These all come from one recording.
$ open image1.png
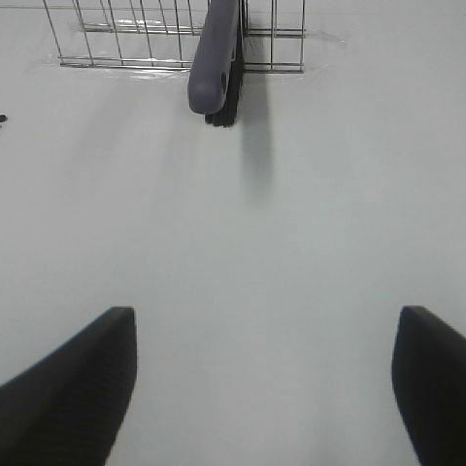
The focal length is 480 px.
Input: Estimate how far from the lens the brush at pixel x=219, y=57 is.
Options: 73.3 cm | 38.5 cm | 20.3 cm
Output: 38.5 cm
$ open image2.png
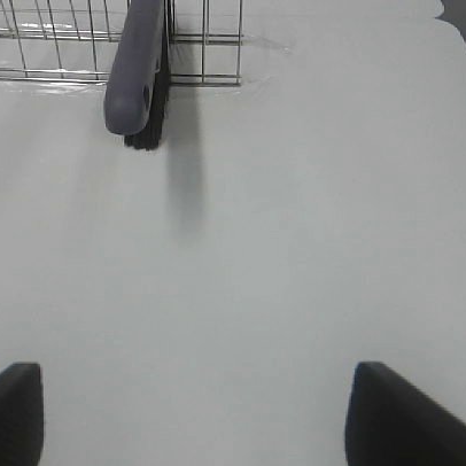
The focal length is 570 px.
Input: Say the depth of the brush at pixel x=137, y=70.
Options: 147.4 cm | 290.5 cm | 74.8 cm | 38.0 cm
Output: 38.0 cm
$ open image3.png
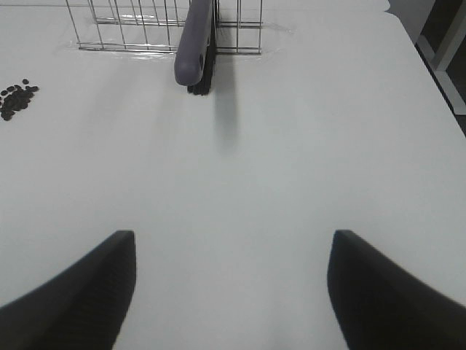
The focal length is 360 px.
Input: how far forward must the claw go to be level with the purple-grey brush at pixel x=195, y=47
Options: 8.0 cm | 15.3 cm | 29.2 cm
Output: 29.2 cm
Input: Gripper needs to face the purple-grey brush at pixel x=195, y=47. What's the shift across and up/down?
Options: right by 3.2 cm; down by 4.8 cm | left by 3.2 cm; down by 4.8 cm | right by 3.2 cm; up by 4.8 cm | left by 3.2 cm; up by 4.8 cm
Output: left by 3.2 cm; up by 4.8 cm
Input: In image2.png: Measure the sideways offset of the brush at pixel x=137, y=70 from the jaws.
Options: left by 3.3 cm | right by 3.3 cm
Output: left by 3.3 cm
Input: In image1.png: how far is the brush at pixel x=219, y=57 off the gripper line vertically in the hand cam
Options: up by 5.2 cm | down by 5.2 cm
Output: up by 5.2 cm
